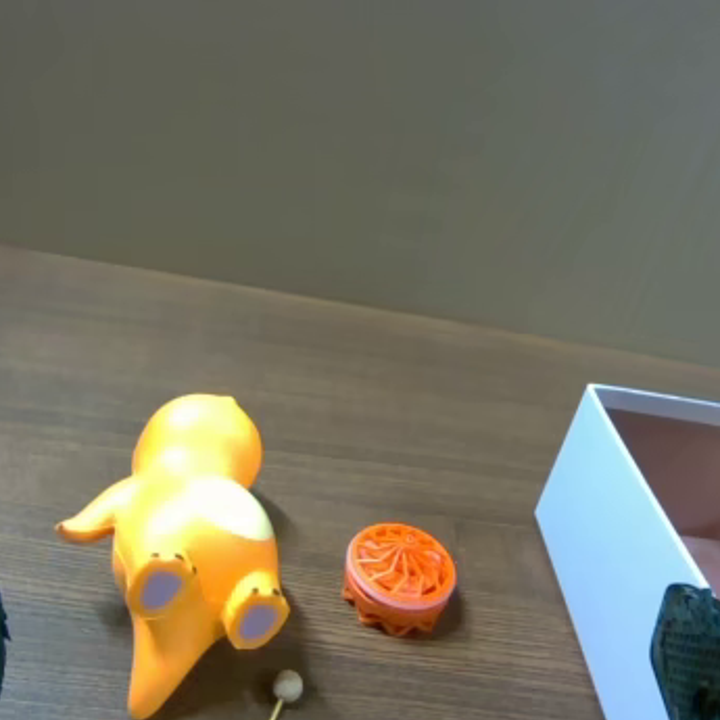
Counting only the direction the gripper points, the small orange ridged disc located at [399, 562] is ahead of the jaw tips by 175 mm.
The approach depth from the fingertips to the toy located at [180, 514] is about 133 mm.
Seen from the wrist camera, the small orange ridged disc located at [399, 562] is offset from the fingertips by 31 mm right.
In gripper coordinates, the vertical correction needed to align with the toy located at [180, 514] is 84 mm down.
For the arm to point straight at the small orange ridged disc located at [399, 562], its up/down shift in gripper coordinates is 144 mm down.
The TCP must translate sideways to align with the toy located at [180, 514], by 56 mm left.
